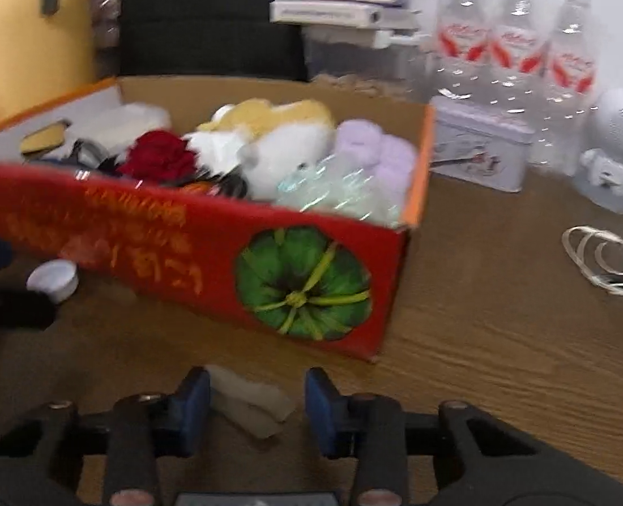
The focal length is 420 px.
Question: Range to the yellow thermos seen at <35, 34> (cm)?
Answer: approx. 32.7 centimetres

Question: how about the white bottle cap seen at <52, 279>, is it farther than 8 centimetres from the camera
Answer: yes

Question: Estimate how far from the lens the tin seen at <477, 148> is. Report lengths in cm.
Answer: approx. 35.6 centimetres

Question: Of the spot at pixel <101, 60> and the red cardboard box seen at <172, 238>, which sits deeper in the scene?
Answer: the spot at pixel <101, 60>

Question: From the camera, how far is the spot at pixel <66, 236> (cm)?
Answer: approx. 20.0 centimetres

